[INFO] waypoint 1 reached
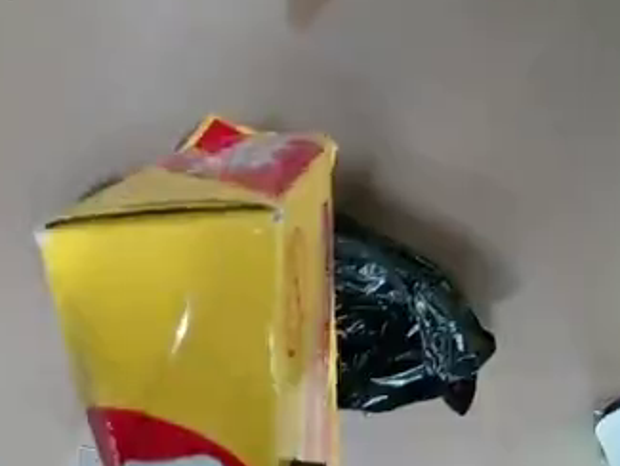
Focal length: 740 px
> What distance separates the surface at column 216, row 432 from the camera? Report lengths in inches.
4.1 inches
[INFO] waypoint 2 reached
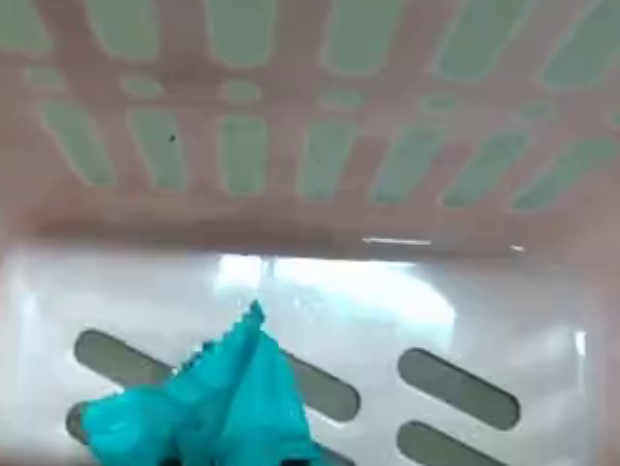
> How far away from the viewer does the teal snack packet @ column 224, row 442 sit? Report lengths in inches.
5.9 inches
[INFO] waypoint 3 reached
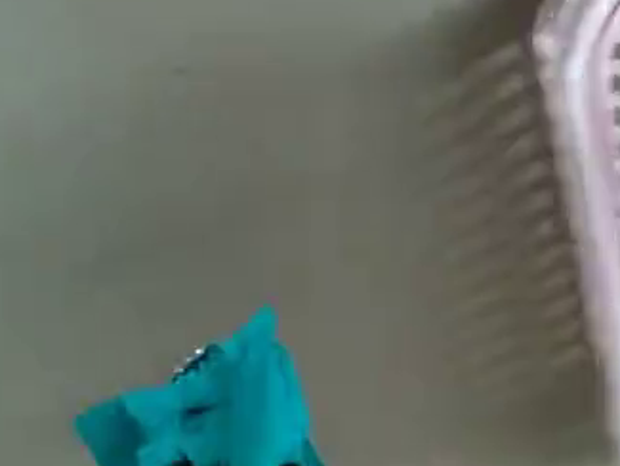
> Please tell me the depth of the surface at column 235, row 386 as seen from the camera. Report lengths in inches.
6.2 inches
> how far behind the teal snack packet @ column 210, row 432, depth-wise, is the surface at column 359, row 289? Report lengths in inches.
11.5 inches
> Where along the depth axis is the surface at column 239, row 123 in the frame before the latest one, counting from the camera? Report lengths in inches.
5.4 inches
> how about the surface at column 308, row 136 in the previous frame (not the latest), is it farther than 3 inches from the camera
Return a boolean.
True
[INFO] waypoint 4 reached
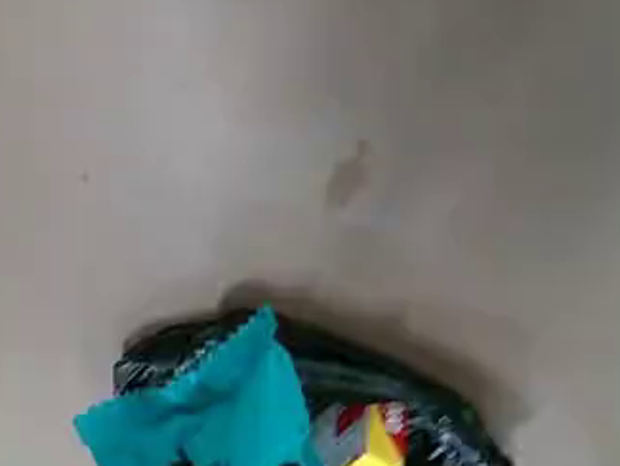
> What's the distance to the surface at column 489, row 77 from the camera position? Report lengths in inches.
17.9 inches
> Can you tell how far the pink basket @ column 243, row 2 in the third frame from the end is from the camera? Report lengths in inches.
3.9 inches
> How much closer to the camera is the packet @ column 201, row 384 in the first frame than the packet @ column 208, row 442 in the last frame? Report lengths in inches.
1.9 inches
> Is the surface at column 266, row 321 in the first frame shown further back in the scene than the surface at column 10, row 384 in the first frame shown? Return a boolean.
False
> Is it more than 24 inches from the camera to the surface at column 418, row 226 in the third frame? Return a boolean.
False
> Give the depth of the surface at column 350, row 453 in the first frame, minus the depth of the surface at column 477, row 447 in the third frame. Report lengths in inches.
18.5 inches
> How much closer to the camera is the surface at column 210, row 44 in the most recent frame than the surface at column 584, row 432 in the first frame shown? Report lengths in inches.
15.1 inches
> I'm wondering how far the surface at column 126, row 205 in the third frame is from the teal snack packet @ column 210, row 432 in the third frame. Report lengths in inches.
11.8 inches
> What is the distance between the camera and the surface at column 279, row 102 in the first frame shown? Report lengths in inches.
20.3 inches
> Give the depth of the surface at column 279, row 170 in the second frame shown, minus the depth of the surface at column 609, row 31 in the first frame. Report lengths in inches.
-11.3 inches
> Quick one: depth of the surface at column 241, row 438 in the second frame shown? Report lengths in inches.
5.9 inches
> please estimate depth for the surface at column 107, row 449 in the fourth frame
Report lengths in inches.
6.1 inches
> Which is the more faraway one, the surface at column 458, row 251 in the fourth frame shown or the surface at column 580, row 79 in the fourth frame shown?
The surface at column 458, row 251 in the fourth frame shown
